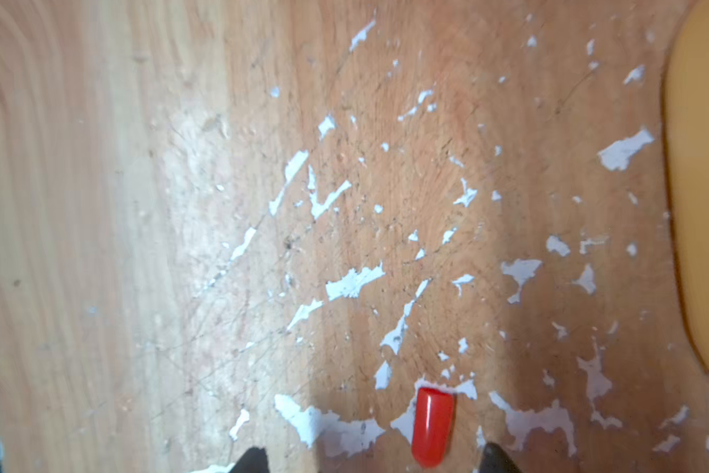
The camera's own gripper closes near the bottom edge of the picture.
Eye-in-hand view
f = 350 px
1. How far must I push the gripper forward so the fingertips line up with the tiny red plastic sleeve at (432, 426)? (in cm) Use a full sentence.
Depth-wise, along the approach, the tiny red plastic sleeve at (432, 426) lies in front of the fingers by 2.5 centimeters.
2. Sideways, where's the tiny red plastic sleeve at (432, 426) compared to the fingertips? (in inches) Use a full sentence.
Compared with the fingertips, the tiny red plastic sleeve at (432, 426) sits off to the side by 0.8 inches right.
